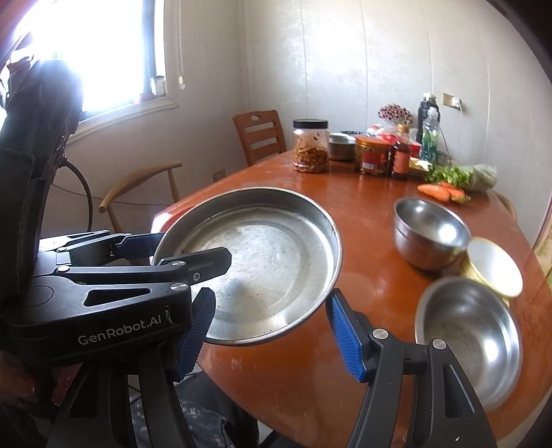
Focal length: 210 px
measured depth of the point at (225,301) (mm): 139
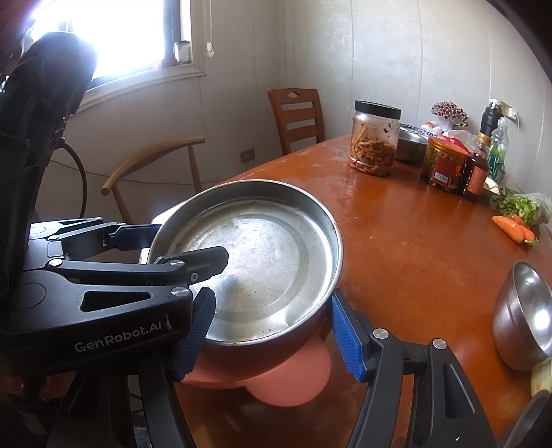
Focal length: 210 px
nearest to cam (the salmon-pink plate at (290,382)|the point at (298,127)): salmon-pink plate at (290,382)
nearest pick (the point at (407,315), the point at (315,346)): point at (315,346)
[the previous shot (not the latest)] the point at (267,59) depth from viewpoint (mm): 1108
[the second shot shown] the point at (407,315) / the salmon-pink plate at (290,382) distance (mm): 130
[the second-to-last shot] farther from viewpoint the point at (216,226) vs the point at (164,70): point at (164,70)
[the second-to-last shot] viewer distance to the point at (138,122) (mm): 786
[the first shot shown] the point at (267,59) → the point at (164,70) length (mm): 731
